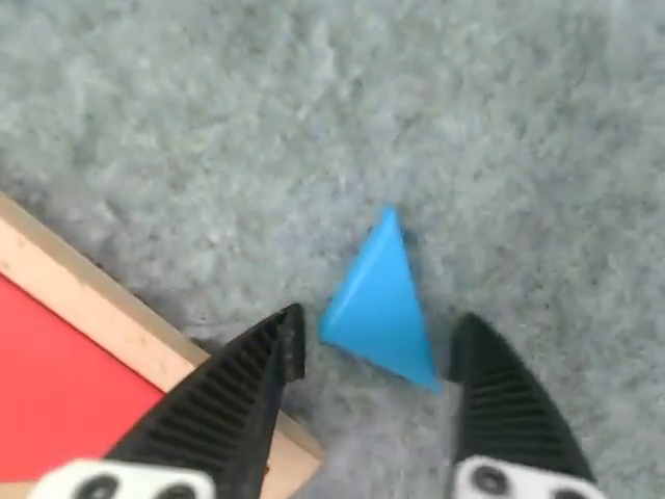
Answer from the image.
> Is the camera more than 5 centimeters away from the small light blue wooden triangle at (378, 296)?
Yes
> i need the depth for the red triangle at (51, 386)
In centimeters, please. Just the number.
11.3
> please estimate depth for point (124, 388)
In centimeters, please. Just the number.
11.5
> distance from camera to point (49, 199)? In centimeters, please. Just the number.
11.0
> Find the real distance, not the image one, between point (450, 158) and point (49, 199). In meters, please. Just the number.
0.096
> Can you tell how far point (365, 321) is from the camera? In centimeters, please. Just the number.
12.3
